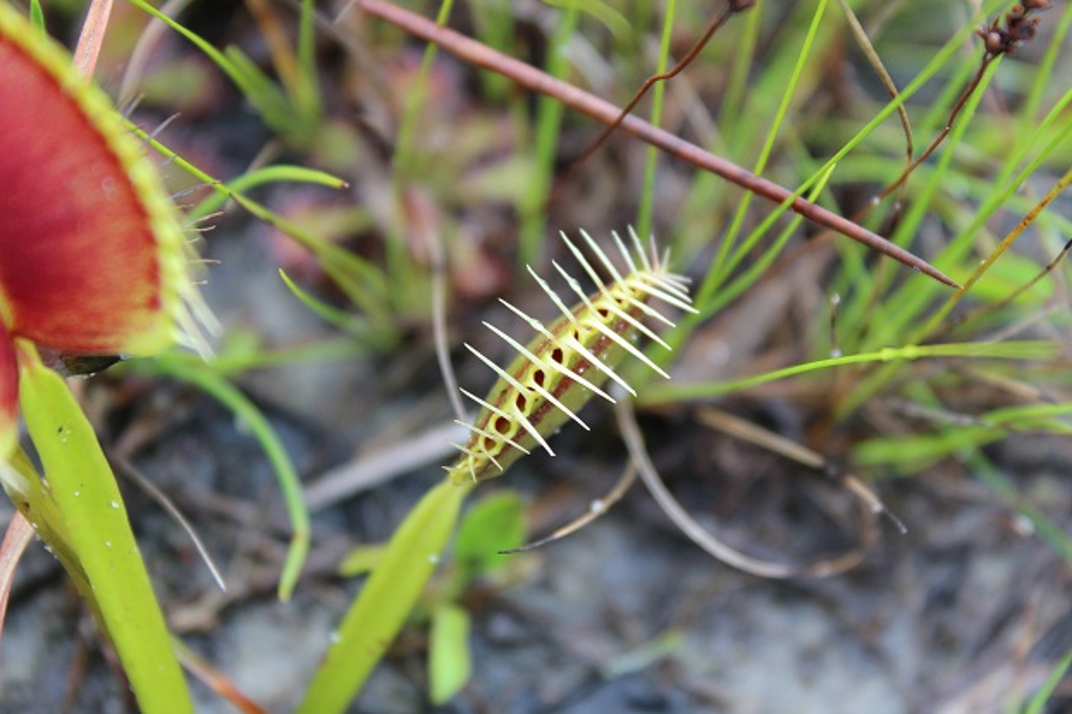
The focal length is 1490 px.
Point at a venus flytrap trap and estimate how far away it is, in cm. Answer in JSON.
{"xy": [568, 357], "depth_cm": 10.4}
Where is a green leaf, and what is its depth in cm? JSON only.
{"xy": [265, 443], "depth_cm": 12.8}
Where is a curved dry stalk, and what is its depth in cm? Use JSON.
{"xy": [702, 534], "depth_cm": 14.2}
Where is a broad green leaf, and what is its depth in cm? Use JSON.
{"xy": [489, 532], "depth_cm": 13.1}
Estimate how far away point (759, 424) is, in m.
0.15
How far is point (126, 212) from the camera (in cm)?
9.4
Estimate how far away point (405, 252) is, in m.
0.15
